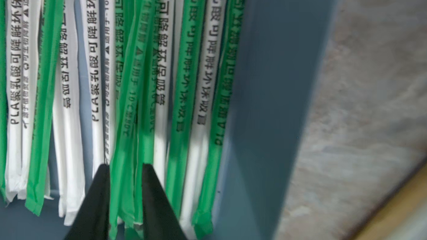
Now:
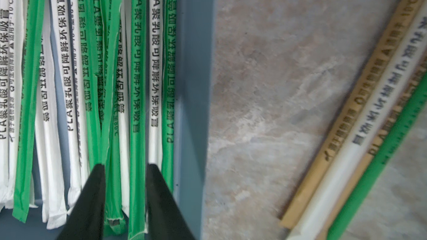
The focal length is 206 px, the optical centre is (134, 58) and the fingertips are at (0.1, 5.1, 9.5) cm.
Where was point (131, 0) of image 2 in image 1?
out of view
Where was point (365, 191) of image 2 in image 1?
out of view
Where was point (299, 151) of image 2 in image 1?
[387, 169]
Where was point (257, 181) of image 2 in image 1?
[322, 198]
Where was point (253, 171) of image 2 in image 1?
[319, 186]
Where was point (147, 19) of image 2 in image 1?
out of view
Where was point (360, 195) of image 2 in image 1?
out of view
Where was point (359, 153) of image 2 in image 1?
out of view
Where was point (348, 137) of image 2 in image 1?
out of view
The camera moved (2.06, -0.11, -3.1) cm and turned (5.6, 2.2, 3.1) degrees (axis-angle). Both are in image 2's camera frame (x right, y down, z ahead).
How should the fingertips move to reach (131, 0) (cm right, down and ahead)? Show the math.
In image 1: out of view, so can't triangulate
Depth by eye ≈ 12.8 cm
Right of the camera ≈ -0.2 cm
Down from the camera ≈ -3.4 cm
Offset = (right, down, depth) - fingertips = (-0.2, -3.4, 12.8) - (0.1, 5.1, 9.5) = (-0.3, -8.5, 3.3) cm
Is that point where the fingertips would close? no
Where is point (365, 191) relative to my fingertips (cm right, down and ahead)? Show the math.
In image 1: out of view, so can't triangulate
Depth by eye ≈ 13.1 cm
Right of the camera ≈ 14.8 cm
Down from the camera ≈ 7.9 cm
Offset = (right, down, depth) - fingertips = (14.8, 7.9, 13.1) - (0.1, 5.1, 9.5) = (14.7, 2.8, 3.6) cm
Is that point where the fingertips would close? no
